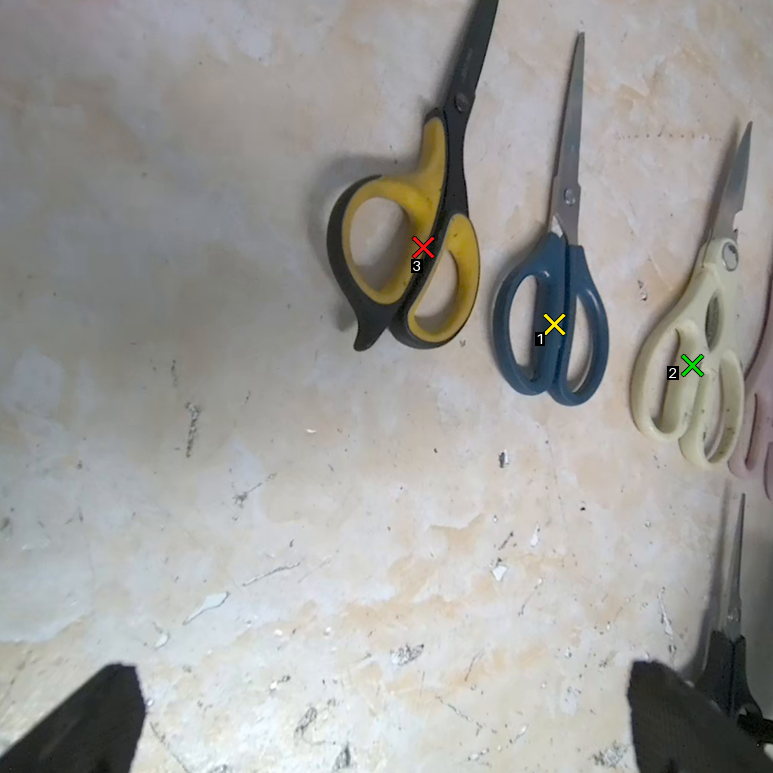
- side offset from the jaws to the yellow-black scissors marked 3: 1.1 centimeters to the right
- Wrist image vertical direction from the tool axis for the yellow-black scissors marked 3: up
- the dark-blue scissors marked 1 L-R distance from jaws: 7.1 centimeters to the right
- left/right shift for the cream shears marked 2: 15.8 centimeters to the right
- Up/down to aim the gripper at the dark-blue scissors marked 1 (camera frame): up
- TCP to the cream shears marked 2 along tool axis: 18.7 centimeters
